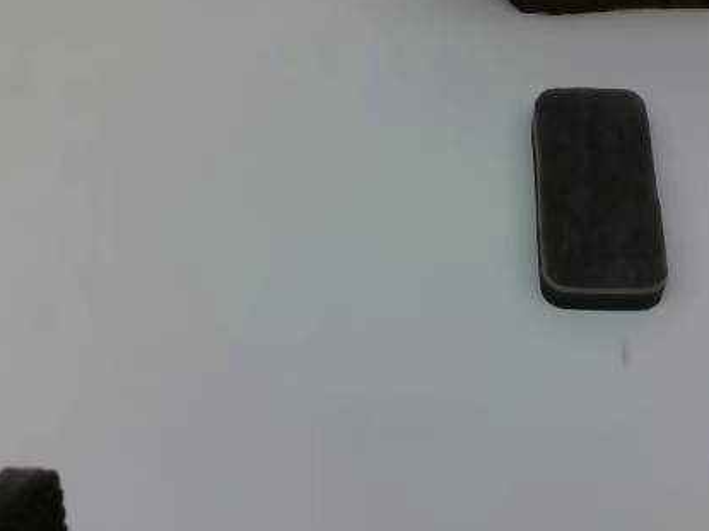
Q: Which side should I shove the eraser from, left or right, so it slides out of the frame across the closer side edge?
A: Left.
Q: Which vertical edge of the frame is not the closest one to the eraser, left or right?
A: Left.
